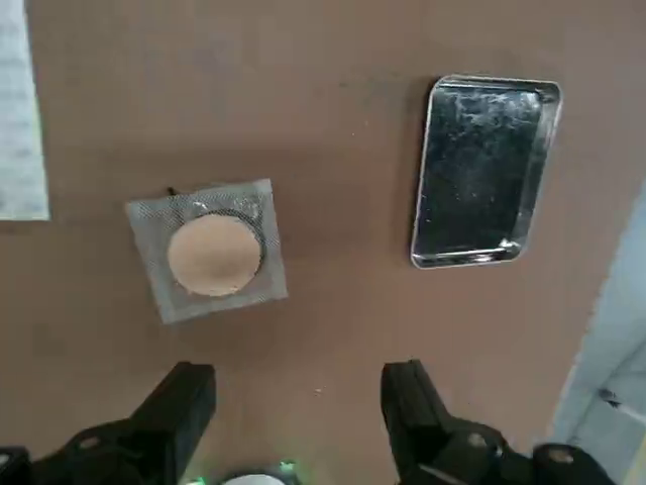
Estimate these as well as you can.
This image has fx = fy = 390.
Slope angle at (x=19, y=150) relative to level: 6°
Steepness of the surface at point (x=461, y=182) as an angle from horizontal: 0°
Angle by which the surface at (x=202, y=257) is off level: 1°
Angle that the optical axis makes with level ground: 64°
